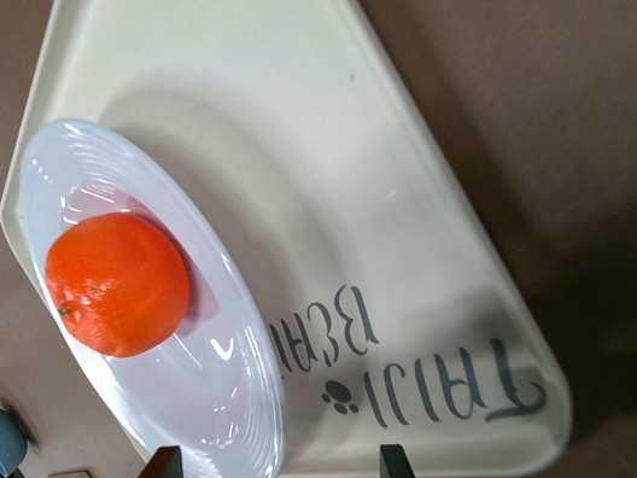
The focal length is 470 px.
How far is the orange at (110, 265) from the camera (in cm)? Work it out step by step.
True size ≈ 7.2 cm
Endpoints: (86, 220), (153, 346)
Size in the image = √((153 − 86)² + (346 − 220)²) = 143 px
Distance from the camera = focal length × true size / size in the image = 470 × 7.2 / 143 = 23.7 cm
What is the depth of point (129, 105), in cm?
23.3
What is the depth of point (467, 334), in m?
0.166
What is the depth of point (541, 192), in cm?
13.3
